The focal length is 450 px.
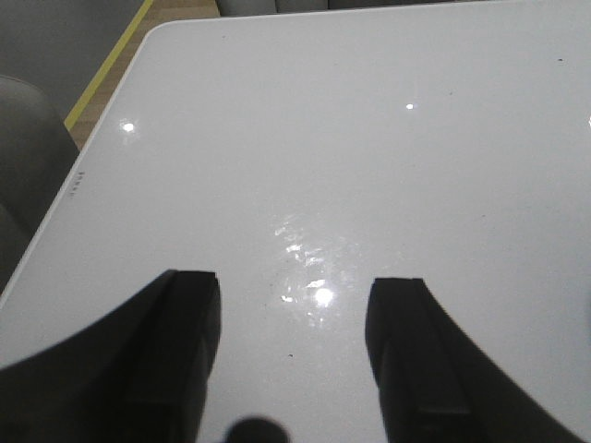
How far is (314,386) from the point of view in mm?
356

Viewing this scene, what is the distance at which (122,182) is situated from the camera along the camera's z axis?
53.7 centimetres

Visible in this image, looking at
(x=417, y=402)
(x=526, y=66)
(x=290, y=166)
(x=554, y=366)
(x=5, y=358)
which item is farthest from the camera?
(x=526, y=66)

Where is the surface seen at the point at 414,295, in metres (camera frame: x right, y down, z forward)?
(0.027, 0.022, 0.103)

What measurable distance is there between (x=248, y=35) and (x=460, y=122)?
380mm

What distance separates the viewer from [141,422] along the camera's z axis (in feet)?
0.252

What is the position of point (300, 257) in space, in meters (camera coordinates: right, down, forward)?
(0.004, 0.054, 0.438)

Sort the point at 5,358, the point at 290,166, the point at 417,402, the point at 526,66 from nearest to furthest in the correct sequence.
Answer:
1. the point at 417,402
2. the point at 5,358
3. the point at 290,166
4. the point at 526,66

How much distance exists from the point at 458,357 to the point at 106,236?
461 millimetres

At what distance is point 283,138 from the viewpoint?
560 millimetres

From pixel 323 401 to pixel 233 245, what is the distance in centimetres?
17.6

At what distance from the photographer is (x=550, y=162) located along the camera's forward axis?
0.486 metres

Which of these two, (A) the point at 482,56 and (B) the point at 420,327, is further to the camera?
(A) the point at 482,56

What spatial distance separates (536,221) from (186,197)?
361 mm

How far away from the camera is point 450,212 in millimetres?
455

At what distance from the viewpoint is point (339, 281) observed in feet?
1.365

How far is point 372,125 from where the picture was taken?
55.8 centimetres

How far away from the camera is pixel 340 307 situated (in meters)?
0.398

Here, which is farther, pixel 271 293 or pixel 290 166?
pixel 290 166

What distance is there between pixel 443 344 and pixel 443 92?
0.550m

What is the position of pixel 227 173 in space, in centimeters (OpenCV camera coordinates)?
(-8.0, -3.3, 52.9)

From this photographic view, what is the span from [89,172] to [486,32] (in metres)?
0.584

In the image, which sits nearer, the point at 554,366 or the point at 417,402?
the point at 417,402
